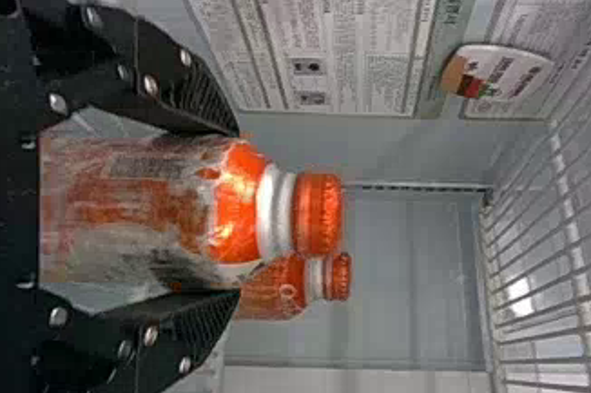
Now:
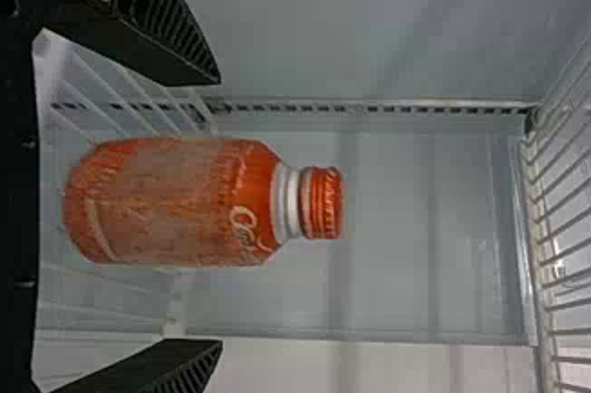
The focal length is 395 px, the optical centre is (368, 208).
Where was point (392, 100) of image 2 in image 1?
[382, 182]
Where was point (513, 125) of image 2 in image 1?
[474, 201]
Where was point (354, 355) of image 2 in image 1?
[354, 379]
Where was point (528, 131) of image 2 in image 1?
[485, 206]
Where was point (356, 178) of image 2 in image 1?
[353, 238]
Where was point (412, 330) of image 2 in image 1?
[398, 360]
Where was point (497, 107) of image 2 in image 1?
[461, 187]
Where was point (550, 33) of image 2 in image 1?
[495, 146]
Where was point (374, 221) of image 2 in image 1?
[368, 273]
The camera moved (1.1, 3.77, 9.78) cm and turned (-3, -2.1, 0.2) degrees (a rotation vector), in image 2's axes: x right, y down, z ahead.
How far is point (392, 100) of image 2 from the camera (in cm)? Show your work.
Match in image 1: (382, 182)
Lens distortion: small
Without the rotation = (382, 182) rotated by (3, 2.1, -0.2) degrees = (396, 161)
Parallax in y = 161 - 100 = 61 px
Pixels from centre = 161 - 208 = -47 px
Depth = (focal length * move down - pixels from centre * move ahead) / parallax = (395 * 3.77 - (-47) * 9.78) / 61 = (1489.15 - (-459.66)) / 61 = 1948.81 / 61 = 31.9 cm
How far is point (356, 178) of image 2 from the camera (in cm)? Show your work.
Match in image 1: (353, 238)
Lens distortion: small
Without the rotation = (353, 238) rotated by (3, 2.1, -0.2) degrees = (368, 217)
Parallax in y = 217 - 178 = 39 px
Pixels from centre = 217 - 208 = 9 px
Depth = (focal length * move down - pixels from centre * move ahead) / parallax = (395 * 3.77 - 9 * 9.78) / 39 = (1489.15 - 88.02) / 39 = 1401.13 / 39 = 35.9 cm
